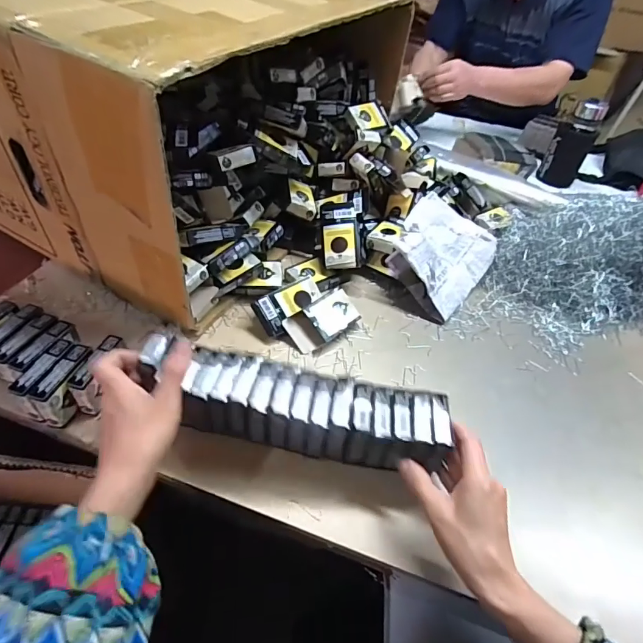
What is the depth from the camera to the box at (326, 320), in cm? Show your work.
Edge pixels: (292, 341), (351, 302)
True span parallel to the image plane ≈ 9.7 cm
Span in the image = √((351 - 292)² + (341 - 302)²) = 71 px
Focal length ≈ 410 px
Depth = focal length · true span / span in the image = 410 · 9.7 / 71 = 56.0 cm
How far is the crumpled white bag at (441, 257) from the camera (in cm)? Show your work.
Edge pixels: (486, 230), (427, 314)
True span parallel to the image plane ≈ 16.3 cm
Span in the image = √((486 - 427)² + (314 - 230)²) = 103 px
Depth = focal length · true span / span in the image = 410 · 16.3 / 103 = 64.9 cm
